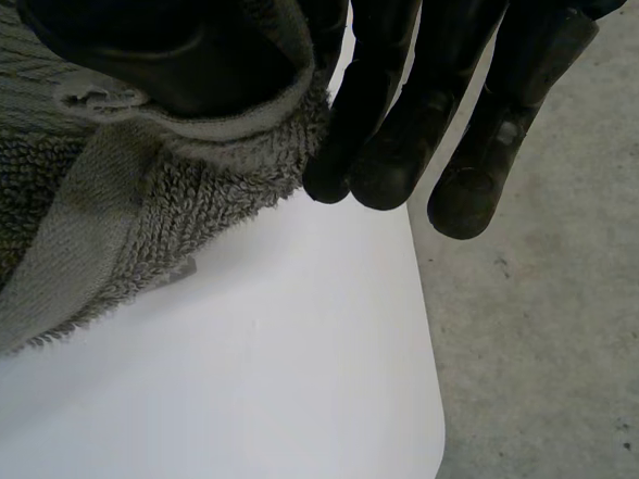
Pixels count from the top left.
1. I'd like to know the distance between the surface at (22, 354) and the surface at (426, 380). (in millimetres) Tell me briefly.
As the crow flies, the surface at (22, 354) to the surface at (426, 380) is 477 millimetres.
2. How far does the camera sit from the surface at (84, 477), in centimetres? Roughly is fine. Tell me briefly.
The distance between the lens and the surface at (84, 477) is 16 centimetres.
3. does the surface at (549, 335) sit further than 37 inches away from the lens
No.
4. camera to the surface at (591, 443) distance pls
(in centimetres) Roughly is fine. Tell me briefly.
The surface at (591, 443) is at a depth of 51 centimetres.
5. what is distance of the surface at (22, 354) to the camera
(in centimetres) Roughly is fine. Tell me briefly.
The distance from the camera to the surface at (22, 354) is 15 centimetres.
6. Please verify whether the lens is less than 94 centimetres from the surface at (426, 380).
Yes.
